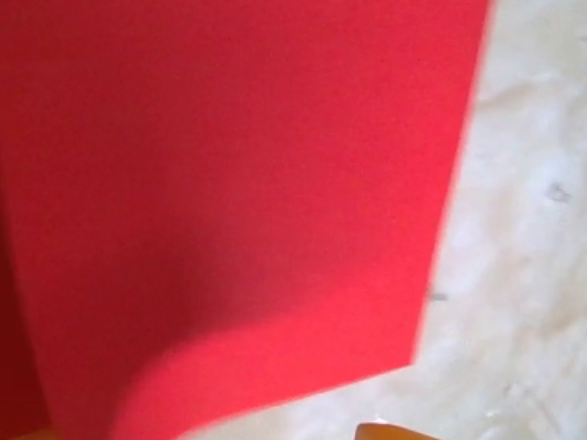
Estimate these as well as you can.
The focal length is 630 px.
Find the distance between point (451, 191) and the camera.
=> About 0.140m
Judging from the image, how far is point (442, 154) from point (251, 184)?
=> About 0.050m
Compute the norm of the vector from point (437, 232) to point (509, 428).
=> About 0.119m
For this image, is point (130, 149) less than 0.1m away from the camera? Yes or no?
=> Yes
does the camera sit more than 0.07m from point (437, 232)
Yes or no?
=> Yes
